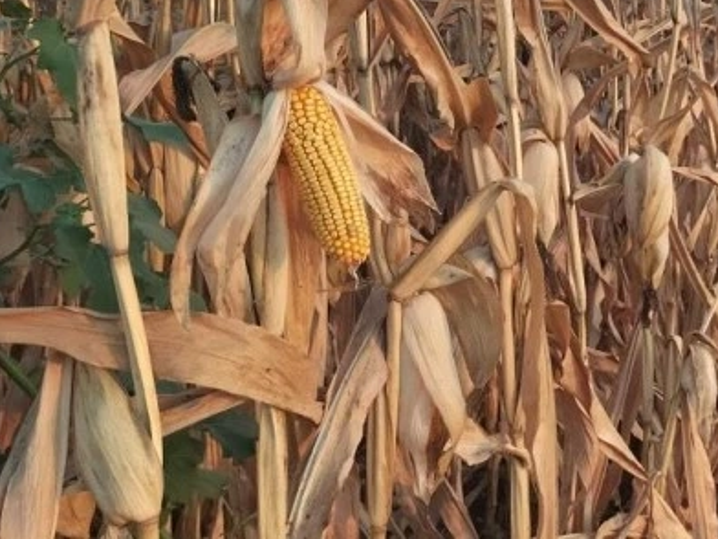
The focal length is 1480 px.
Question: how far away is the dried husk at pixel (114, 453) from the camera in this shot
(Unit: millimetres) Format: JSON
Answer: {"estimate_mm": 1332}

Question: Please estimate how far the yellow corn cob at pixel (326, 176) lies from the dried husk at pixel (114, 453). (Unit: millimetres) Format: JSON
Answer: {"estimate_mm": 313}

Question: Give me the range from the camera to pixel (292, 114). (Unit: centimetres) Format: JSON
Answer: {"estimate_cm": 136.6}

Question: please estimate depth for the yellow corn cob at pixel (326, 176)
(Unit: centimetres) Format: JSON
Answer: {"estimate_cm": 137.3}

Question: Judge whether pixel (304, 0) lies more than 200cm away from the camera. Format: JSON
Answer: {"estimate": false}

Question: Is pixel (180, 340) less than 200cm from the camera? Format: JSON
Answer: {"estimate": true}

